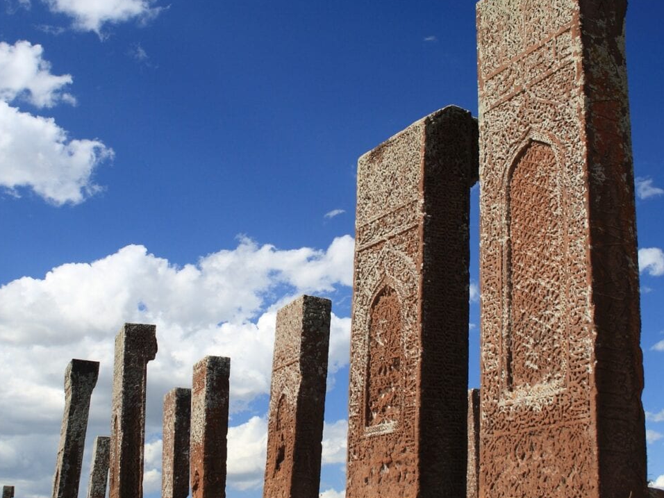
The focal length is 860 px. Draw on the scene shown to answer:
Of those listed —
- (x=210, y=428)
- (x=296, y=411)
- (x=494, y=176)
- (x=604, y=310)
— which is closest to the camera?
(x=604, y=310)

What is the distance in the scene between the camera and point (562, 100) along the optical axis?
18.7 ft

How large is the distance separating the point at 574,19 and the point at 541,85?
466mm

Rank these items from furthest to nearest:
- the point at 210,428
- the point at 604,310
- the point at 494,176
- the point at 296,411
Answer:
the point at 210,428
the point at 296,411
the point at 494,176
the point at 604,310

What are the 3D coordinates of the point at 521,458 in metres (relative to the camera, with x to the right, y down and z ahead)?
(1.17, 1.29, 5.36)

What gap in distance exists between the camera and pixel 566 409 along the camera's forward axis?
5087 mm

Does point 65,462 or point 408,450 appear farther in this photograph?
point 65,462

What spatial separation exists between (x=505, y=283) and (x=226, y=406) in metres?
7.17

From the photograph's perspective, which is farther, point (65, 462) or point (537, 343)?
point (65, 462)

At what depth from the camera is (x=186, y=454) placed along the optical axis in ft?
43.2

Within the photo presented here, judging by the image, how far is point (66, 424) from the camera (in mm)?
13831

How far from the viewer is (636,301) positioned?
524 cm

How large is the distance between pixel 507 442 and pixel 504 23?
10.0 feet

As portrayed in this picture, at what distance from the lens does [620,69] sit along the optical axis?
578 centimetres

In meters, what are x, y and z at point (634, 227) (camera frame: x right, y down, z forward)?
(1.86, -0.13, 5.40)

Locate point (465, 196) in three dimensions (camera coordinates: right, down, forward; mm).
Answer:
(1117, -441, 7268)

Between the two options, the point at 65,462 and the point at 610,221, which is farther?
the point at 65,462

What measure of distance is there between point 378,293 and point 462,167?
1.29m

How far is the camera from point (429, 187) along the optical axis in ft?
23.3

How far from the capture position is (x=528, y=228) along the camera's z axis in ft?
18.8

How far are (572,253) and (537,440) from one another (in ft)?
3.79

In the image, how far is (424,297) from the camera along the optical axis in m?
6.82

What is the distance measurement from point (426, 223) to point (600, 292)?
6.87 ft
